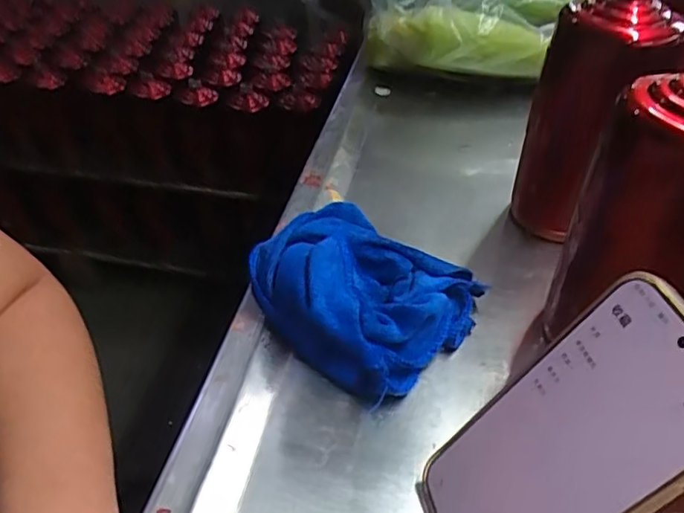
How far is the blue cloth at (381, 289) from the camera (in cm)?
39.9
